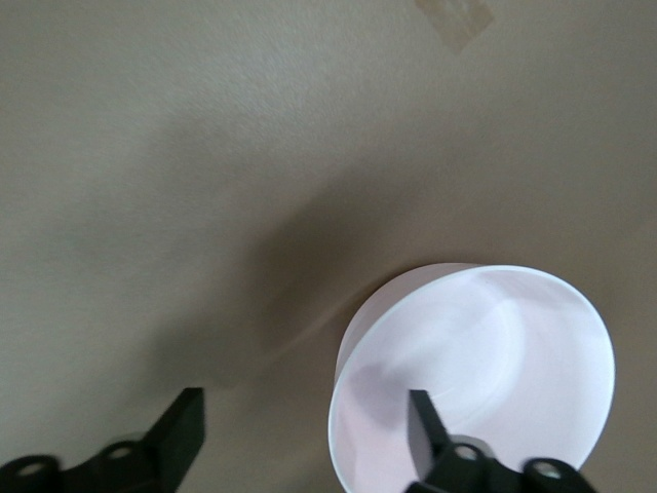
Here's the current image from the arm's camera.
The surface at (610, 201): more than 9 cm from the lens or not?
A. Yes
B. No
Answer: A
